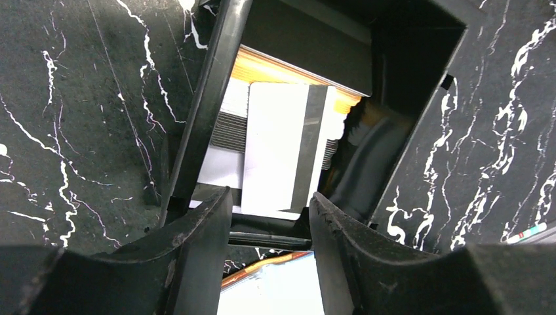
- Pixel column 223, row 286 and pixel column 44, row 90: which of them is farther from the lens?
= pixel column 223, row 286
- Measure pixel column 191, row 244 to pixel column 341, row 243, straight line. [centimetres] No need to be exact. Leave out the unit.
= 4
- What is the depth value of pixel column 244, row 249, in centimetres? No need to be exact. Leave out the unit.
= 24
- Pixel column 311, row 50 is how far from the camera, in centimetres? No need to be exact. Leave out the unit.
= 16
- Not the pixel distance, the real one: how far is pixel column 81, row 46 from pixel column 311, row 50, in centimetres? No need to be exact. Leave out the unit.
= 12
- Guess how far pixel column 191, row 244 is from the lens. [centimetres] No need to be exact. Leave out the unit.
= 8
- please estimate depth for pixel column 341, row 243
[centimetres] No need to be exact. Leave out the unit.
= 8
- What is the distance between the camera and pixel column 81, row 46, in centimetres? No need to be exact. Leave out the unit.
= 15
